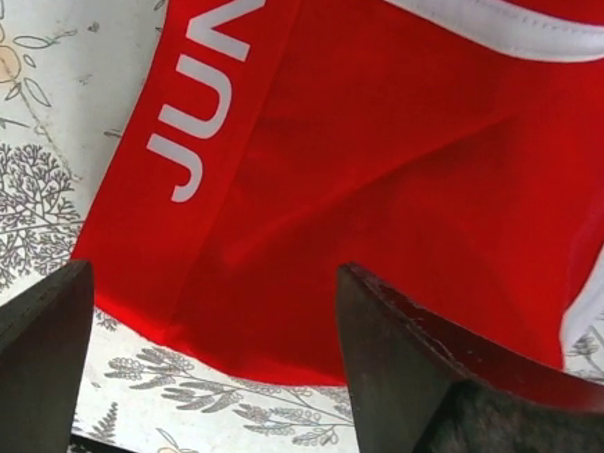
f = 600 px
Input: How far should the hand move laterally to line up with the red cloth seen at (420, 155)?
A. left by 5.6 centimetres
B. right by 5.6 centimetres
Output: B
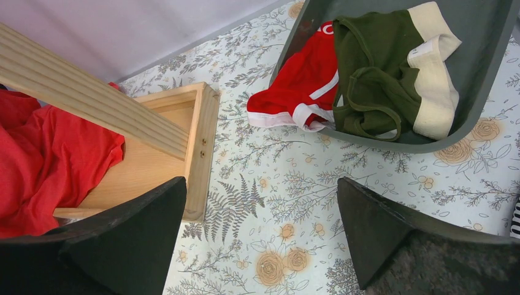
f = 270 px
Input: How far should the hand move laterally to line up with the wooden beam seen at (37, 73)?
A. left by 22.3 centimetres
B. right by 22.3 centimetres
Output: A
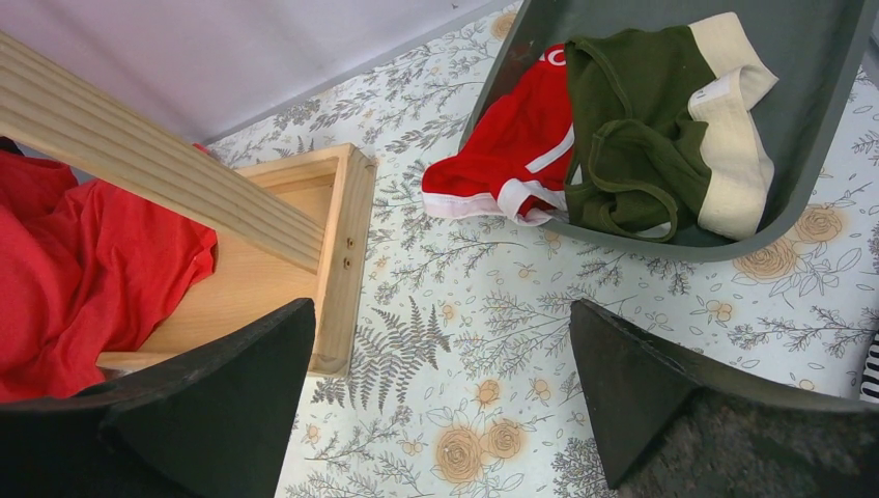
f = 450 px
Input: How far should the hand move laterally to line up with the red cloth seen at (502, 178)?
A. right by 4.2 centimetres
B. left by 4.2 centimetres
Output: A
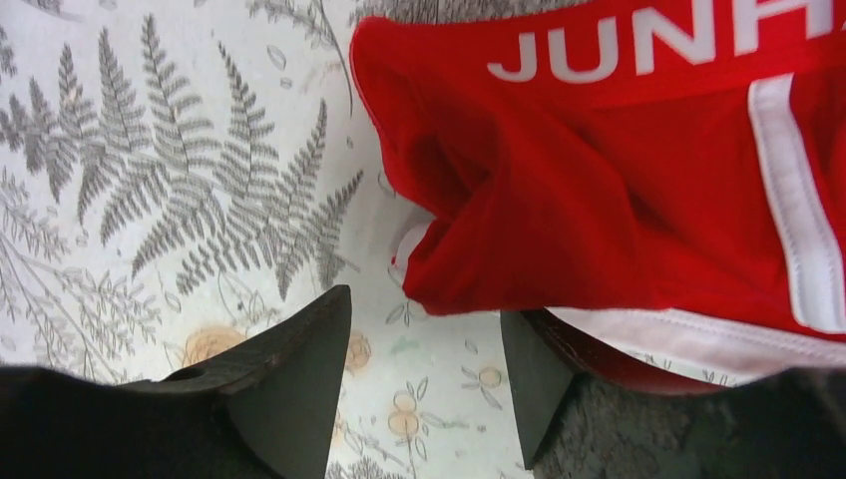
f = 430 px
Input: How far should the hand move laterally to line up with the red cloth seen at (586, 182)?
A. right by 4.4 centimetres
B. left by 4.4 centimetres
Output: A
